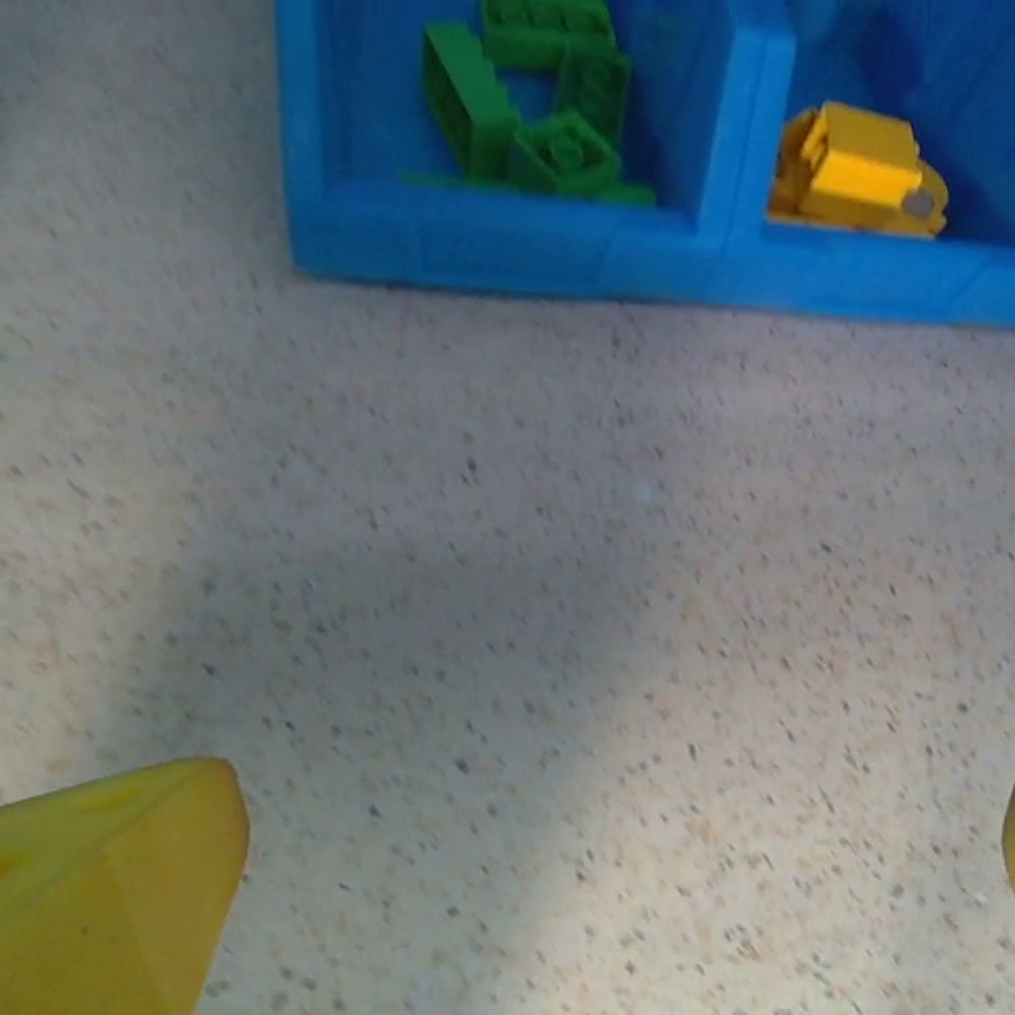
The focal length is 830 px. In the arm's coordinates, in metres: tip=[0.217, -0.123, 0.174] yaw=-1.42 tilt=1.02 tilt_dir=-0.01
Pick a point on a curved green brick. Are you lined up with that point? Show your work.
Curved green brick: at (472, 106)
Where the gripper would land if lowered straight down: (482, 914)
Offset right in the picture ≈ -0.034 m
Offset up in the picture ≈ 0.293 m
Picture right, in the arm's axes = (cos(yaw), sin(yaw)) = (cos(-1.42), sin(-1.42)) = (0.150, -0.989)
Picture up, in the arm's axes = (-sin(yaw), cos(yaw)) = (0.989, 0.150)
Move = offset right * picture right + offset up * picture up = -0.034 * (0.150, -0.989) + 0.293 * (0.989, 0.150) = (0.285, 0.078) m
Goal = tip + move = (0.217, -0.123) + (0.285, 0.078) = (0.502, -0.045) m
Distance to move = sqrt(0.285^2 + 0.078^2) = 0.295 m
Lined up (within 0.02 m)? 0.295 >= 0.02, so no
